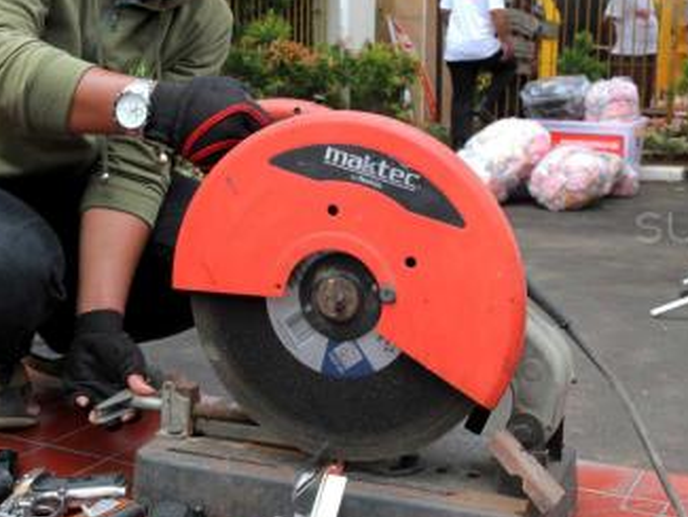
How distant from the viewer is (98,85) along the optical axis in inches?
74.6

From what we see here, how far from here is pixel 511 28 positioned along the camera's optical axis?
10.2m

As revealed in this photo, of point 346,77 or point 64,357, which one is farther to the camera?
point 346,77

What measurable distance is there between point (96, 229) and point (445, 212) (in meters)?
1.05

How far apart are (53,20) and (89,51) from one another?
0.11 m

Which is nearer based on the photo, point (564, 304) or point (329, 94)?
point (564, 304)

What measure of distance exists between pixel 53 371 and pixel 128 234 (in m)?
0.41

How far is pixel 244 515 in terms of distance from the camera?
181 cm

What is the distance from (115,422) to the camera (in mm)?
2294

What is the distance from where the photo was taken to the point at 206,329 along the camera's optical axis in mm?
1830

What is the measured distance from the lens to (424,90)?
38.8 feet

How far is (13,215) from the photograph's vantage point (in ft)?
7.31

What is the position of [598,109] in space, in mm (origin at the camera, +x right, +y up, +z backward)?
(2050, 1214, -9392)

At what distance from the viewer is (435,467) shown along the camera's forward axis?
1.87m

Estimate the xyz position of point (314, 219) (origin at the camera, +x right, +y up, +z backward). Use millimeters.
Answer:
(-45, 59, -1702)

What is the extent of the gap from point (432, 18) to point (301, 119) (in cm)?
1091

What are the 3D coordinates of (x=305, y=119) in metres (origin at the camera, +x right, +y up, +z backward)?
(-0.06, 0.21, -1.69)

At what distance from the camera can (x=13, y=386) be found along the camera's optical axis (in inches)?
93.4

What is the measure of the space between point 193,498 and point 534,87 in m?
8.04

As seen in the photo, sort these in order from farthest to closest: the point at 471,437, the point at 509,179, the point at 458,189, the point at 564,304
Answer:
the point at 509,179, the point at 564,304, the point at 471,437, the point at 458,189

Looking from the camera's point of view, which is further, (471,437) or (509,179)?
(509,179)

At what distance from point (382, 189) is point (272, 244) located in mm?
194

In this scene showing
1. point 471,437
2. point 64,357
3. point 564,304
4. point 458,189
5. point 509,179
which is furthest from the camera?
point 509,179
